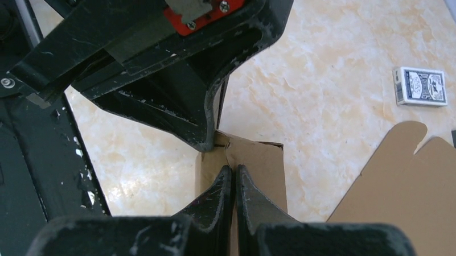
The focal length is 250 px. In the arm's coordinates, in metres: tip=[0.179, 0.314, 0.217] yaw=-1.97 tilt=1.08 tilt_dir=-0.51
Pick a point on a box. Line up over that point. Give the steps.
Box: pixel (419, 85)
Where the gripper would land: (208, 181)
Offset right in the picture ~ 0.358 m
Offset up in the picture ~ 0.165 m
Picture right, in the arm's axes = (cos(yaw), sin(yaw)) = (cos(-1.97), sin(-1.97)) = (-0.389, -0.921)
Picture up, in the arm's axes = (-sin(yaw), cos(yaw)) = (0.921, -0.389)
Move = offset right * picture right + offset up * picture up = 0.358 * (-0.389, -0.921) + 0.165 * (0.921, -0.389) = (0.013, -0.394) m
Goal = tip + move = (0.179, 0.314) + (0.013, -0.394) = (0.192, -0.080) m
Distance to move = sqrt(0.013**2 + (-0.394)**2) = 0.394 m
Lined up already (within 0.02 m)? 0.394 >= 0.02, so no
